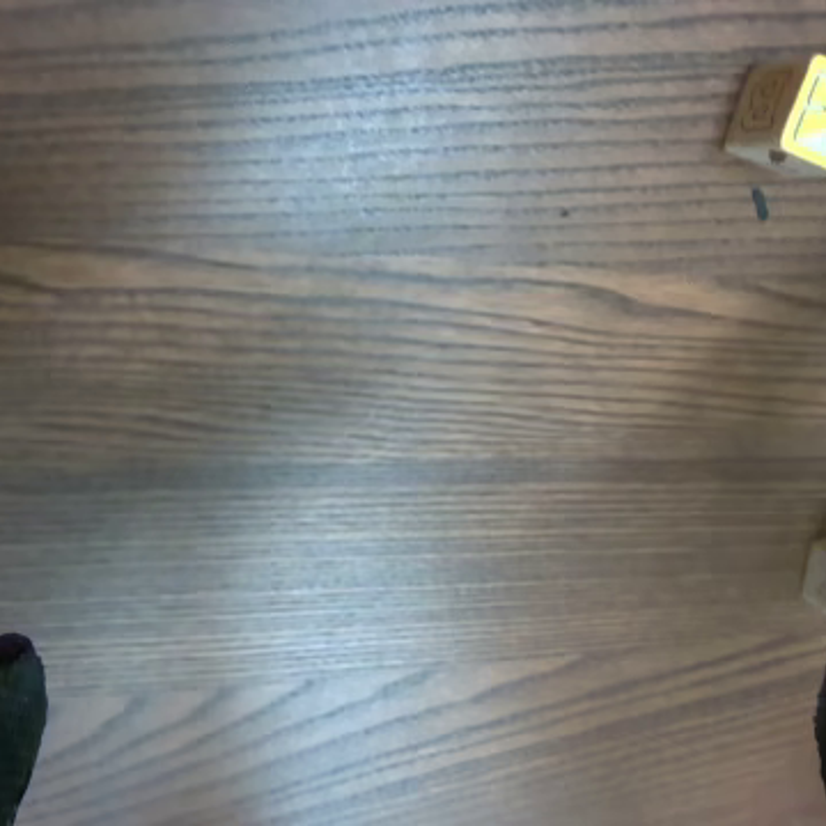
how much do i slide the jaws over and up or down so they're lined up on the yellow-faced block located at <808, 102>
Report lengths in centimeters.
Answer:
12.3 right; 5.8 up
How much farther forward along the approach axis is the yellow-faced block located at <808, 102> than the fingertips in centimeters? Just the number.
Answer:
18.3
